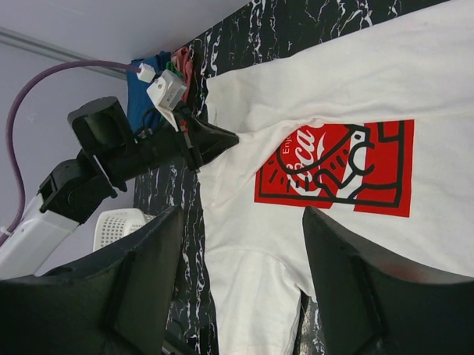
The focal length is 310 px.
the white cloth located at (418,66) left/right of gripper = Right.
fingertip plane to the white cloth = 23.6 centimetres.
